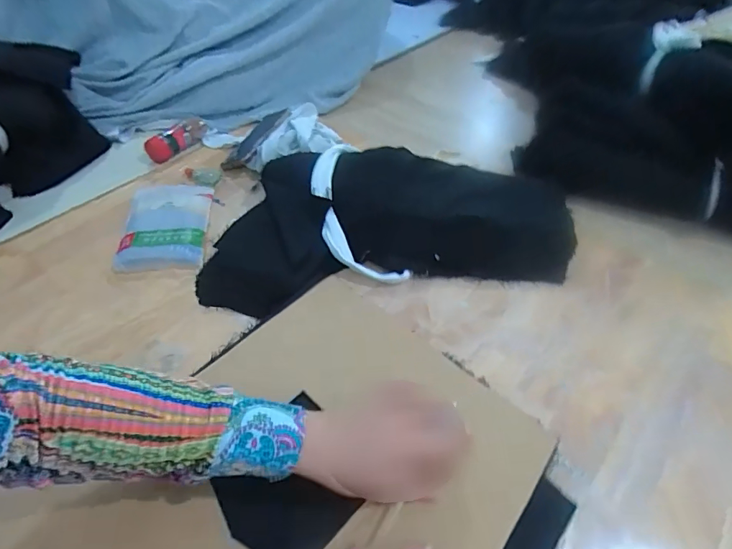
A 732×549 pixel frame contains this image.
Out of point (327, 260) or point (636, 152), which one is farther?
point (636, 152)

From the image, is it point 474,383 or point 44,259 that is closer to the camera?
point 474,383

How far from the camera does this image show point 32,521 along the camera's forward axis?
0.365 m

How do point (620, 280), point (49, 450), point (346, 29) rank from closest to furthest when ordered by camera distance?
point (49, 450) → point (620, 280) → point (346, 29)

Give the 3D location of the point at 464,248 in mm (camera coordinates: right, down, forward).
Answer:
(126, -33, 585)

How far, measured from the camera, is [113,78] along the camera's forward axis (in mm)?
836

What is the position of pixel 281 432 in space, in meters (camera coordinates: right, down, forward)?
(-0.065, 0.121, 0.351)

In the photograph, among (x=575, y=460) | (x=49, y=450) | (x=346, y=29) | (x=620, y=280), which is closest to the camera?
(x=49, y=450)

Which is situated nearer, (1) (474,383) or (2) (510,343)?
(1) (474,383)

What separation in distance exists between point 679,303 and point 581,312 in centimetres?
12.8

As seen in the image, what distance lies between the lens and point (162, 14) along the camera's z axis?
82.3cm

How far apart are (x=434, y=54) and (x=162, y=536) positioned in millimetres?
1077

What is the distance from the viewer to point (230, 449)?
0.339 meters

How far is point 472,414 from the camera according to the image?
441 mm

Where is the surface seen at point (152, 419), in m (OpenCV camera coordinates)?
(-0.154, 0.104, 0.330)

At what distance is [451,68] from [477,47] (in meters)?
0.136

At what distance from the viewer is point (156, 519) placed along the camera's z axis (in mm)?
371

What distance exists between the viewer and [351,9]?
0.889m

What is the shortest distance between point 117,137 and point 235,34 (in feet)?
0.940

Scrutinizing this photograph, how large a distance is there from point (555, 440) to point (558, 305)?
0.601 ft

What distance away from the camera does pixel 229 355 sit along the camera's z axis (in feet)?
1.569

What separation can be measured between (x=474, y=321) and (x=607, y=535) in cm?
23.9

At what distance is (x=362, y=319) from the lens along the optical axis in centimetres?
50.4
